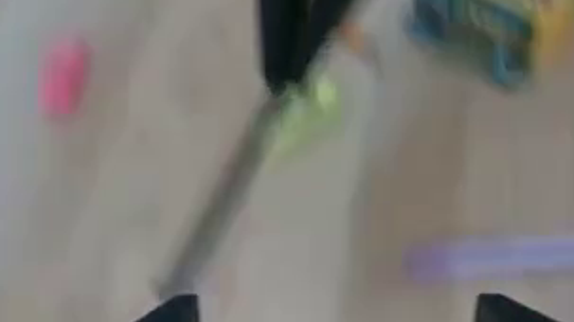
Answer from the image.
<question>If you stood where the camera is, facing the same way, which way, left or right, would you turn your head to look straight at the pink eraser at column 63, row 72?</question>
<answer>Left.</answer>
<question>With x increasing rightward, is the step dx from the image centre to the pink eraser at column 63, row 72 positive?</question>
<answer>No.</answer>
